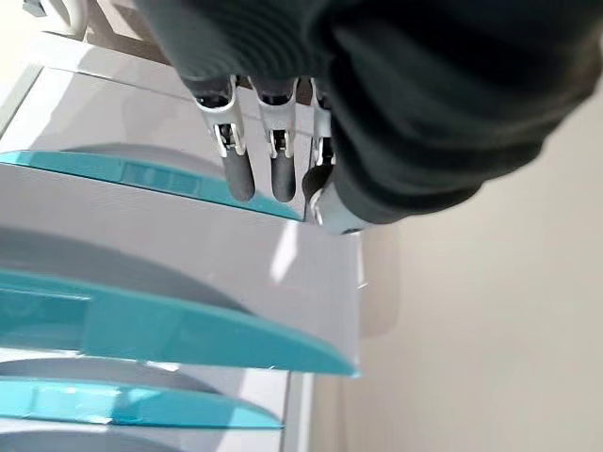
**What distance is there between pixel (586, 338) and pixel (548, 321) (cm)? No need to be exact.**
4 cm

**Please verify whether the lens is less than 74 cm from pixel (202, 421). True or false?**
true

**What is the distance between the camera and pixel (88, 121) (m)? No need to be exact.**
0.47 m

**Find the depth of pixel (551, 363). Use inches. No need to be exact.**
13 in

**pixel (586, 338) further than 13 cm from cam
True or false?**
true

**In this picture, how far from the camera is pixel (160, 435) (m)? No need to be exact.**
0.31 m

